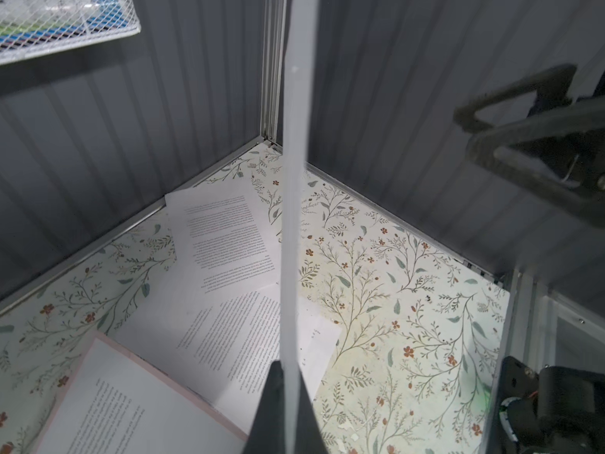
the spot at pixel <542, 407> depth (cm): 35.9
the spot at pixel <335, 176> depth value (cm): 78.8
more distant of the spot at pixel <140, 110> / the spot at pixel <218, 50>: spot at pixel <218, 50>
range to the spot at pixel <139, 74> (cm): 43.6
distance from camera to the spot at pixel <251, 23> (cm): 58.1
